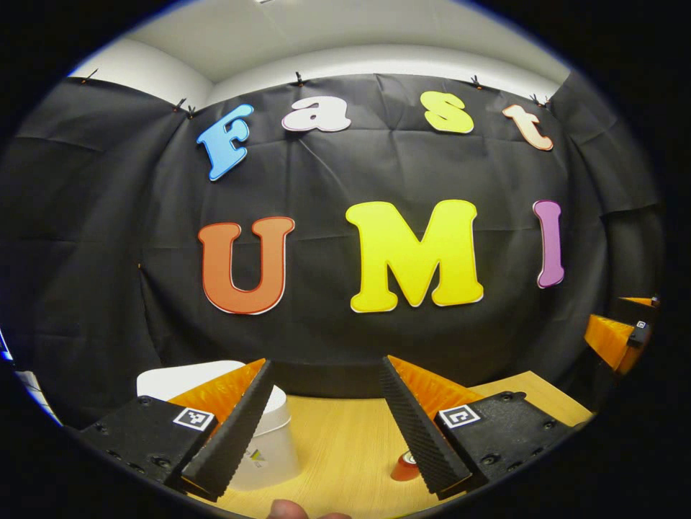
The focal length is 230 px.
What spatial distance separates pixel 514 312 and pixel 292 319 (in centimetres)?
63.7

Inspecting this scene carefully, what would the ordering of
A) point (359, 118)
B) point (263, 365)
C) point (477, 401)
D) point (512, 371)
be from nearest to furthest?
point (477, 401), point (263, 365), point (512, 371), point (359, 118)

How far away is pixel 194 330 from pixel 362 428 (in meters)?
0.615

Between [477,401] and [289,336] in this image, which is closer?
[477,401]

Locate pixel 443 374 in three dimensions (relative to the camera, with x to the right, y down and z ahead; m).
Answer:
(0.285, 0.364, 0.535)

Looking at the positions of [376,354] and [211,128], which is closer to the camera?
[376,354]

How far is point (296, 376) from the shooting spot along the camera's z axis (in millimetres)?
586

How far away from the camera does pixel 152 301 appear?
59.4cm

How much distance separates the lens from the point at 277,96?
0.721m

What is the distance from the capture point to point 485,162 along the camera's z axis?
0.562 m

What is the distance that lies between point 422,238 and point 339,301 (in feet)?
0.930

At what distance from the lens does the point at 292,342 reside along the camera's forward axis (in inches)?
23.24

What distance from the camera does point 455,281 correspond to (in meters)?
0.544

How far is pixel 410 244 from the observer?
22.46 inches

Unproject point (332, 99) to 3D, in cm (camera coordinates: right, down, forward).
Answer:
(-3.8, -70.3, 68.5)

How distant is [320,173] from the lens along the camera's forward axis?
0.644 m

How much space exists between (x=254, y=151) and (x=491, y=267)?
2.807 ft

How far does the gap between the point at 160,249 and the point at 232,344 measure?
450 millimetres

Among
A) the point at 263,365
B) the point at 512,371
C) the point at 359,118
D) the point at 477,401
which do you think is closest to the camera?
the point at 477,401

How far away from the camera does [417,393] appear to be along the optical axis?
9.5cm

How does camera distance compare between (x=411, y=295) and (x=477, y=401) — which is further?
(x=411, y=295)

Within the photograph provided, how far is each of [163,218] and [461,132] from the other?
1.106m

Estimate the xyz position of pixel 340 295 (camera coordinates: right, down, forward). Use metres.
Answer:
(-0.013, 0.104, 0.586)
